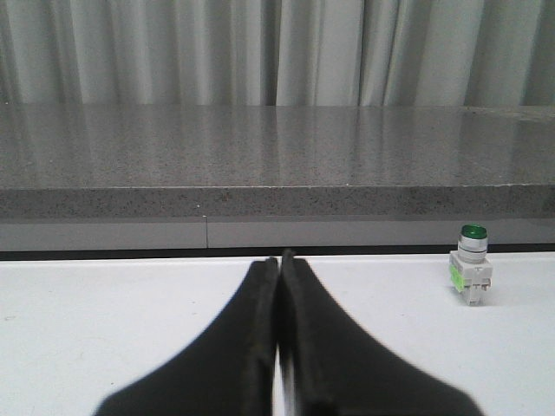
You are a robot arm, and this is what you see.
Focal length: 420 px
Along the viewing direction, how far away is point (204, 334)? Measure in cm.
7.9 centimetres
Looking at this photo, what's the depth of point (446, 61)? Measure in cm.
113.6 centimetres
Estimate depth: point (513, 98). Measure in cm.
116.8 centimetres
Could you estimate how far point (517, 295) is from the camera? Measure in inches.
18.3 inches
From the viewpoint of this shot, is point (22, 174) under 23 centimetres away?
no
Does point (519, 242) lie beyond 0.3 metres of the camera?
yes
